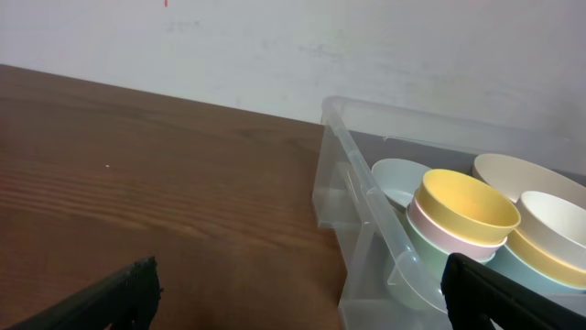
[request] i need the depth for the container at pixel (352, 174)
[reply] 24.3 cm.
[request] what depth is the point at (89, 74) at
[reply] 56.9 cm.
[request] I want to know how far the white wall at pixel (367, 46) is from the camera.
[reply] 55.2 cm.
